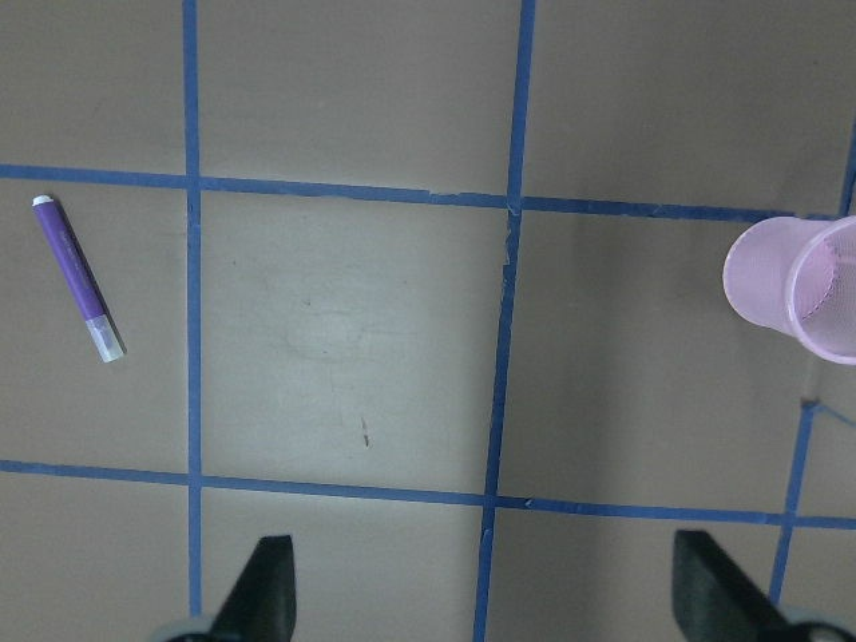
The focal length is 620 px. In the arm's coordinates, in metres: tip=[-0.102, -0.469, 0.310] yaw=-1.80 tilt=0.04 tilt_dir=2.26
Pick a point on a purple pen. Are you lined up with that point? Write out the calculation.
Purple pen: pixel (48, 214)
Spot straight below the gripper: (461, 336)
Offset right in the image ≈ -0.307 m
Offset up in the image ≈ 0.100 m
Image right, in the arm's axes = (cos(yaw), sin(yaw)) = (cos(-1.80), sin(-1.80)) = (-0.227, -0.974)
Image up, in the arm's axes = (-sin(yaw), cos(yaw)) = (0.974, -0.227)
Move = offset right × image right + offset up × image up = -0.307 × (-0.227, -0.974) + 0.100 × (0.974, -0.227) = (0.167, 0.276) m
Goal = tip + move = (-0.102, -0.469) + (0.167, 0.276) = (0.065, -0.193) m
Length of the move = √(0.167² + 0.276²) = 0.323 m
Lined up (within 0.02 m)? 0.323 ≥ 0.02, so no
